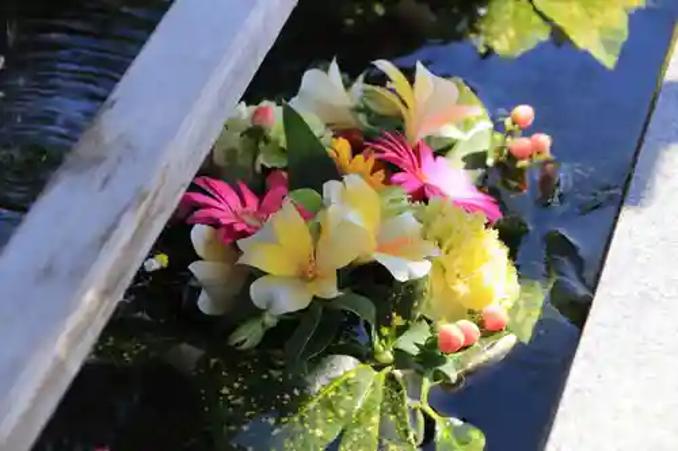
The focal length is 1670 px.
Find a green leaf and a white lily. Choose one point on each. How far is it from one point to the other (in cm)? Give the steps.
Green leaf: at (326, 413), depth ≈ 118.5 cm
White lily: at (419, 102), depth ≈ 127.9 cm
Gap across the image ≈ 23.9 cm
Depth gap = 127.9 − 118.5 = 9.4 cm
Straight-line distance = √(gap across the image² + depth gap²) = √(23.9² + 9.4²) = 25.7 cm
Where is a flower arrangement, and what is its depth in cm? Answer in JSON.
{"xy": [361, 259], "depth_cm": 116.7}
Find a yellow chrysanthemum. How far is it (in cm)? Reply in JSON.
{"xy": [465, 263], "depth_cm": 118.7}
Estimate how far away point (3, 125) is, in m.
1.42
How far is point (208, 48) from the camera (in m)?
1.17
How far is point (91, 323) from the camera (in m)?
1.04
